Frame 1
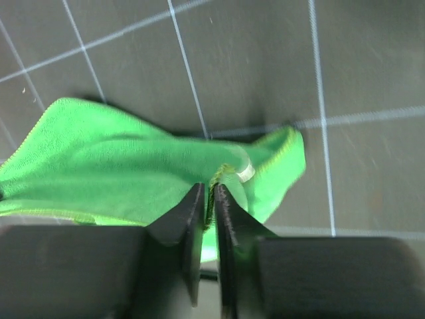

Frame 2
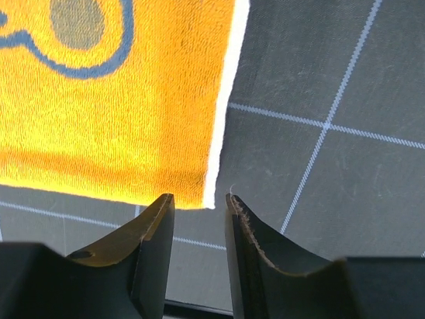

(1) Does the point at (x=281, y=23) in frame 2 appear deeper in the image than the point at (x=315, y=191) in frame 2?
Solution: No.
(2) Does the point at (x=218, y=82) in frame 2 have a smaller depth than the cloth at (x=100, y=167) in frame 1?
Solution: Yes.
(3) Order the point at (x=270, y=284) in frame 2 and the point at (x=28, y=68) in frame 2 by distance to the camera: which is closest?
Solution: The point at (x=270, y=284) in frame 2.
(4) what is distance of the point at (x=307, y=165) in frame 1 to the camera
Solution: 225 mm.
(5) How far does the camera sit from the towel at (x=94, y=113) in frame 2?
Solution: 166 mm.
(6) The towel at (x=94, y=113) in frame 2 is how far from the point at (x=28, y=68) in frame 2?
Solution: 41 mm.
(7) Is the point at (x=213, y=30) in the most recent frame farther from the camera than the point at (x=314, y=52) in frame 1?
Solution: No.
